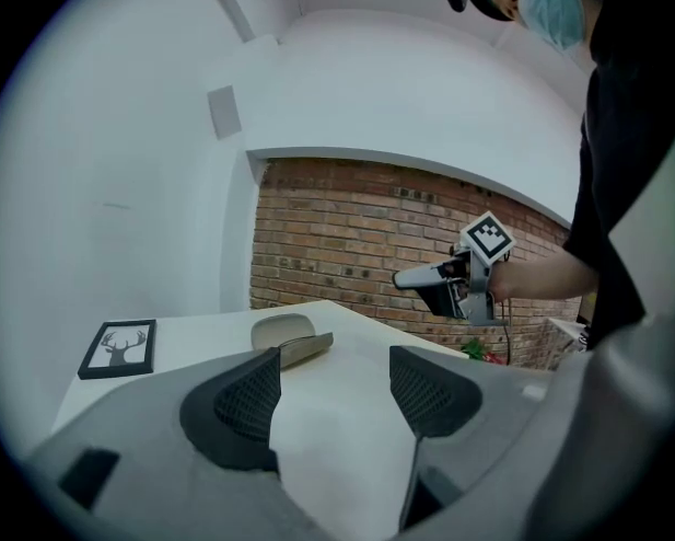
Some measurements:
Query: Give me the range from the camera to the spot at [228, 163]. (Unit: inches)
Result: 22.4 inches
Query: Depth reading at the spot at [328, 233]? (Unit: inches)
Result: 30.0 inches
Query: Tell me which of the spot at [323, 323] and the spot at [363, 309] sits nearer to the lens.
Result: The spot at [323, 323]
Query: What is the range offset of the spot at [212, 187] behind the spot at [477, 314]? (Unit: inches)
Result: 15.3 inches
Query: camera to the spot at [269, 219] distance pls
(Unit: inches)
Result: 30.7 inches
